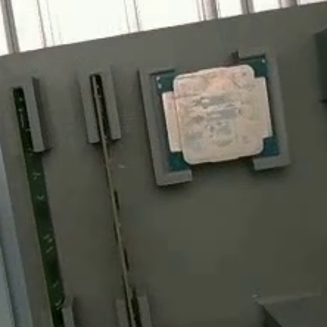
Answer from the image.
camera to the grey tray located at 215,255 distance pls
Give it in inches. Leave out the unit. 11.5
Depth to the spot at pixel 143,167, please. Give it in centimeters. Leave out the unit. 28.7
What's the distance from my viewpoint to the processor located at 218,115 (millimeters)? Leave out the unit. 276
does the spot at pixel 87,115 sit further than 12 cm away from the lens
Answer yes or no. Yes.
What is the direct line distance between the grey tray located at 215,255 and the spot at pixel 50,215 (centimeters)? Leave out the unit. 8.5
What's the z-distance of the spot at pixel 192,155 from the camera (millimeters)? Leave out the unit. 276
